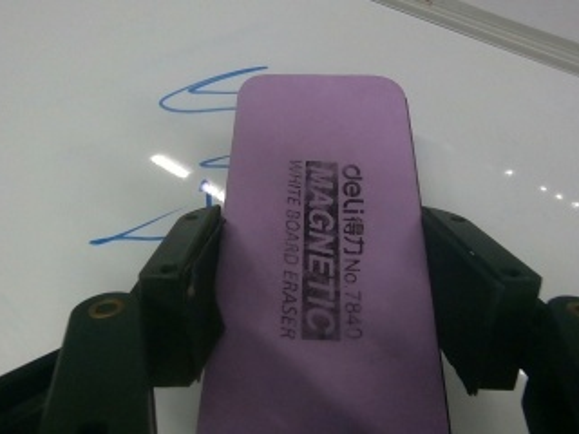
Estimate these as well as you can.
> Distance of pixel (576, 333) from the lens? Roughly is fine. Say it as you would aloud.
Six centimetres.
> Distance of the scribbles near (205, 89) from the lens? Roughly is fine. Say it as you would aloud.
Fifteen centimetres.
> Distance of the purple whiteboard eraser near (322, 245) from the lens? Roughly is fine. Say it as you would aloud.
Eight centimetres.
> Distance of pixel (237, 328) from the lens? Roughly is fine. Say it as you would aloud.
Eight centimetres.
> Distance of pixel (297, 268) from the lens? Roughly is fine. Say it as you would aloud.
Eight centimetres.
